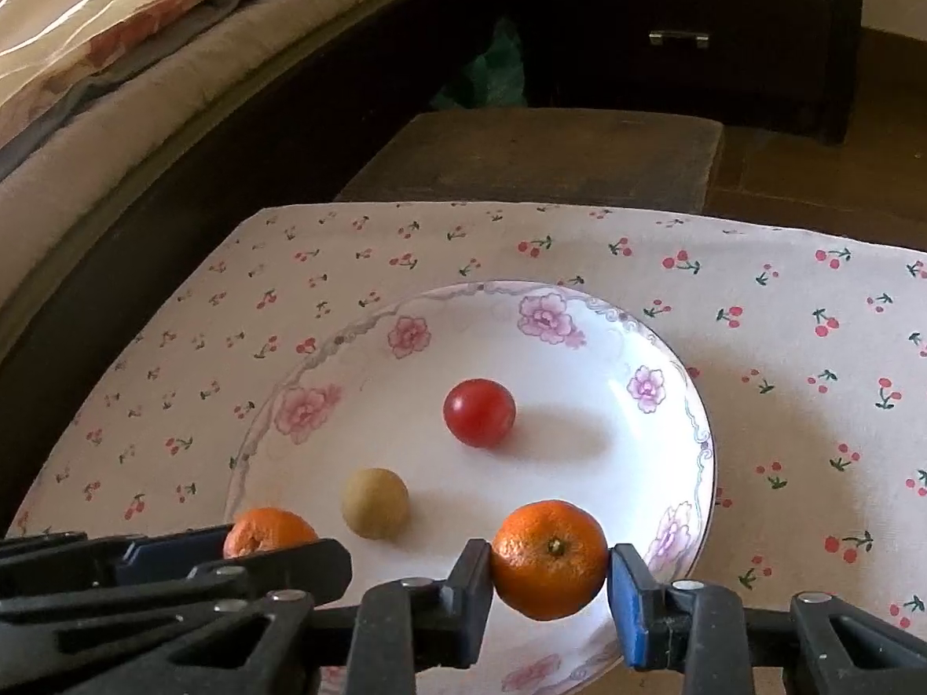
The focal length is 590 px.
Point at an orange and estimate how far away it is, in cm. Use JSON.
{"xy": [551, 560], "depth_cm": 13.4}
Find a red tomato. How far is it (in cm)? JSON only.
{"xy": [477, 407], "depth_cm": 22.4}
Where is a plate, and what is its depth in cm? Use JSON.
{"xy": [612, 432], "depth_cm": 22.9}
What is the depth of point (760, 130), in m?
0.837
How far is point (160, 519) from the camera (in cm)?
24.5
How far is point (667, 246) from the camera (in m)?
0.295
